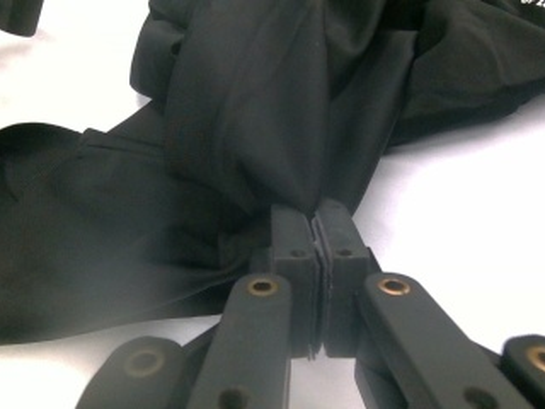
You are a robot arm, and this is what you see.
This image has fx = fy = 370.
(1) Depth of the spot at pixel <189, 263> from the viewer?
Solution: Looks like 13.4 cm.
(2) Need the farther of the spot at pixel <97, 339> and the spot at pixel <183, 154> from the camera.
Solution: The spot at pixel <183, 154> is farther.
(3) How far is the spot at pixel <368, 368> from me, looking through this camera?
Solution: Somewhere near 7.2 cm.
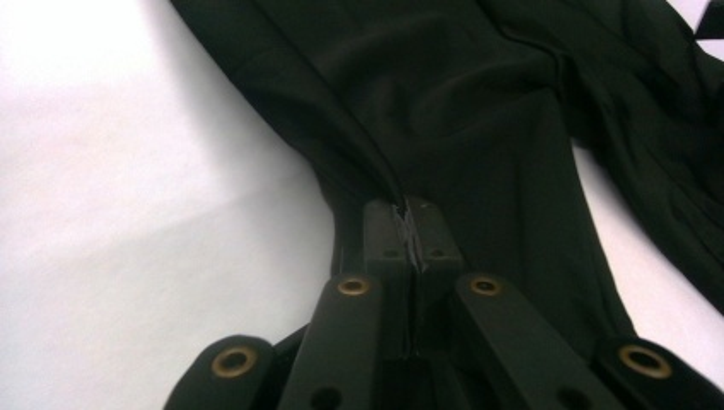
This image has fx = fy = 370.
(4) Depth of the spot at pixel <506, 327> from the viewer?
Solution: Looks like 6.1 cm.
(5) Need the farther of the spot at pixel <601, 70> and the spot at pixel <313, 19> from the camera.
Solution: The spot at pixel <601, 70> is farther.
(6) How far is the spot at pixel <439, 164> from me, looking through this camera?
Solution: Somewhere near 17.1 cm.
